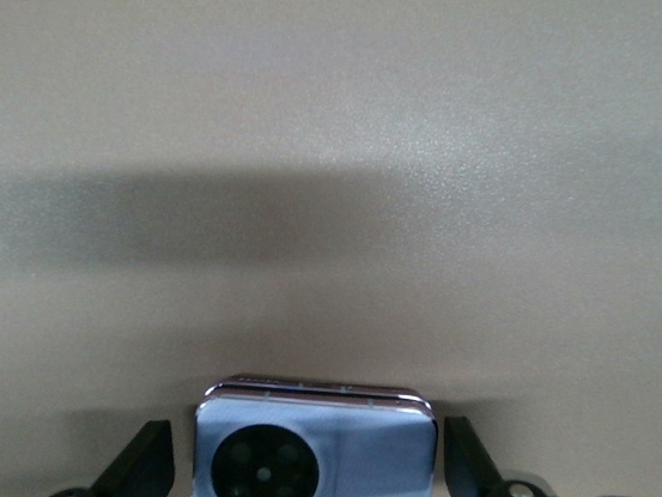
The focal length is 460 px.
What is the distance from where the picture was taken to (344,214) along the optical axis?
0.474 feet

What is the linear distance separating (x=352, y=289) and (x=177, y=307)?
0.056 metres

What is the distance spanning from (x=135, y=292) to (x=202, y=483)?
0.063 meters

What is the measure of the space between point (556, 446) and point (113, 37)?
0.192 metres

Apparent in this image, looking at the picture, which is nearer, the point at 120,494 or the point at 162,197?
the point at 120,494

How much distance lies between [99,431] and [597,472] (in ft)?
0.553

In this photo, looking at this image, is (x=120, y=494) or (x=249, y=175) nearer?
(x=120, y=494)

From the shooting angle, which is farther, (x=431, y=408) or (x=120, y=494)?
(x=431, y=408)

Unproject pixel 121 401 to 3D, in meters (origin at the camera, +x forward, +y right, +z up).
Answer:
(0.151, -0.068, -0.050)

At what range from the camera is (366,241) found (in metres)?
0.145

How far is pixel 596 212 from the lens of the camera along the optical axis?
14.5cm

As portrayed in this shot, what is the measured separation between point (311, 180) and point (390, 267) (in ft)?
0.121

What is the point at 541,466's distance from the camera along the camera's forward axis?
15.4cm

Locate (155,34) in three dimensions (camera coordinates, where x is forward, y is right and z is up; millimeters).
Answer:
(138, -52, 63)

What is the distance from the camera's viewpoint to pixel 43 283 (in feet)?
0.480

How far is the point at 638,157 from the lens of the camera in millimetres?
143

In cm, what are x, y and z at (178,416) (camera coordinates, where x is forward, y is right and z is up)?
(15.2, -5.0, -5.5)

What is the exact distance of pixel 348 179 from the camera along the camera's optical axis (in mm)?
143

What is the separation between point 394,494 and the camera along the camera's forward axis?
14.2 centimetres

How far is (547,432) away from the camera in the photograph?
6.00 inches

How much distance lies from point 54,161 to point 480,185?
13.1 cm
